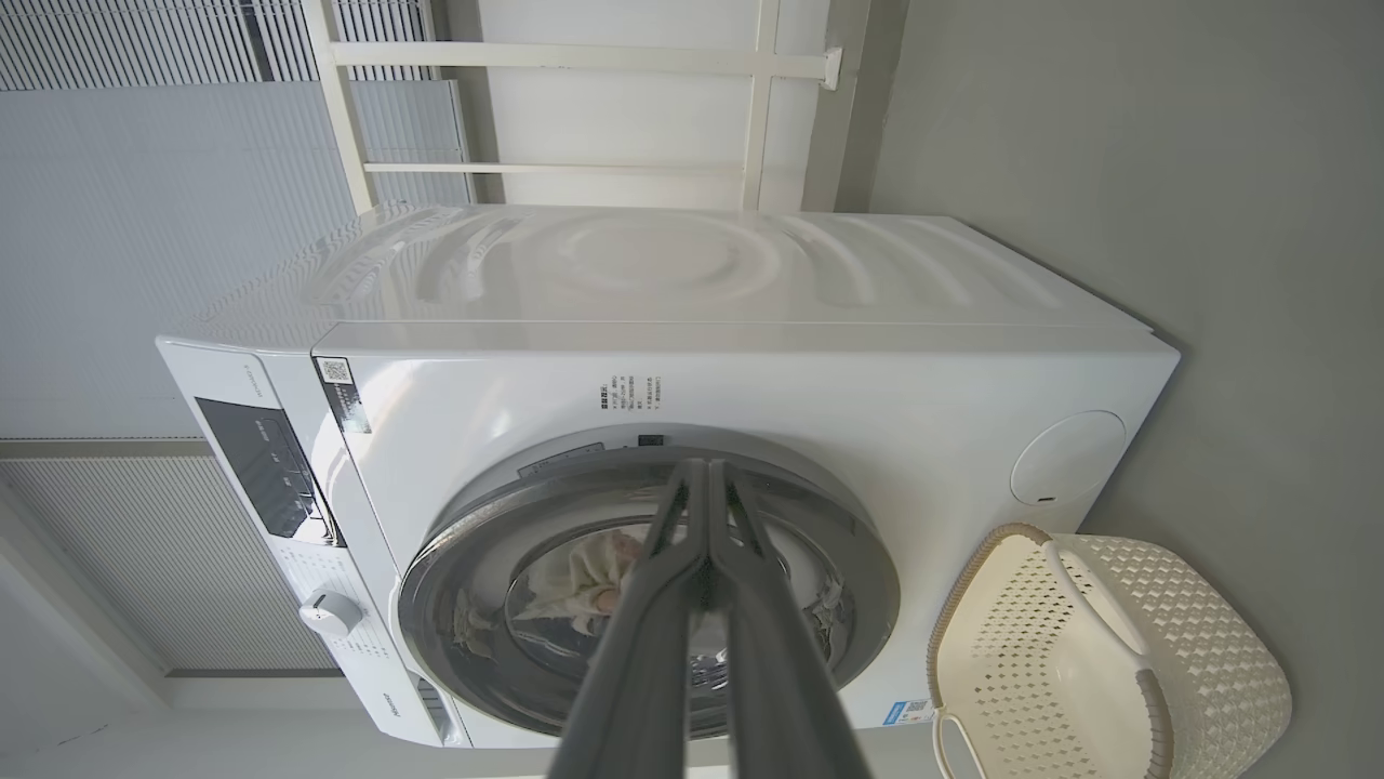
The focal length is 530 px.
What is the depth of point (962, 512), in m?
0.478
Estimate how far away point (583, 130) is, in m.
1.049
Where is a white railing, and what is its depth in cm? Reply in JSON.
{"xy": [766, 66], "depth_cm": 98.4}
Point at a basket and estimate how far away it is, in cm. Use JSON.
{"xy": [1107, 677], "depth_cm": 51.7}
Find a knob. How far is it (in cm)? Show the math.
Pixel: (329, 612)
Edges: (309, 596), (350, 630)
Span in pixels = sqrt((350 - 309)^2 + (630 - 596)^2) = 53 px
Real span: about 5.0 cm
Distance = focal length * real span / span in pixels = 530 * 5.0 / 53 = 50.0 cm
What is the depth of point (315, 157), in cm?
99.0
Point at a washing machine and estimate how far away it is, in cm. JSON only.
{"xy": [458, 385], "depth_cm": 37.8}
